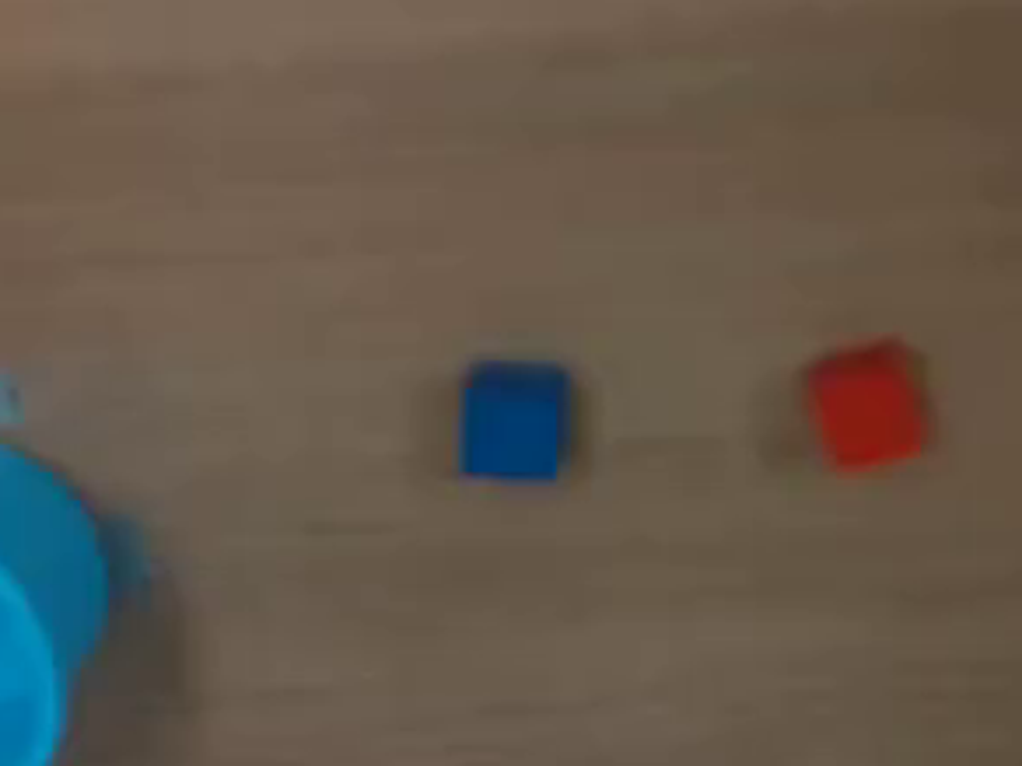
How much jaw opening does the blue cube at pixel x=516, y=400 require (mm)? About 27 mm.
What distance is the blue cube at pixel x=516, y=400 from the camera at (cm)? I'd estimate 55.6 cm.
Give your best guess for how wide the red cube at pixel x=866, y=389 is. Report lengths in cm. Approximately 2.8 cm.
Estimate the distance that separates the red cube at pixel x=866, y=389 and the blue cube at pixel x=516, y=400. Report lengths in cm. I get 9.1 cm.
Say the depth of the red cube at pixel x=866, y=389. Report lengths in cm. I'd say 55.0 cm.
